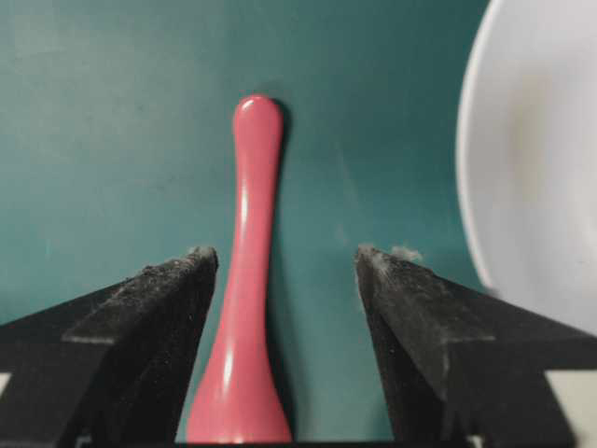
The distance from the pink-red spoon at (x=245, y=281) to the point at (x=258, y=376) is 3.3 cm.
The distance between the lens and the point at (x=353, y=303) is 20.3 cm.
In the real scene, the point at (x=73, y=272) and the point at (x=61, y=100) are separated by 6.1 cm, point to point.
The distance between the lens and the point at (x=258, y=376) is 20.2 cm.
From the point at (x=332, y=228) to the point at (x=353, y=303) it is 2.7 cm.
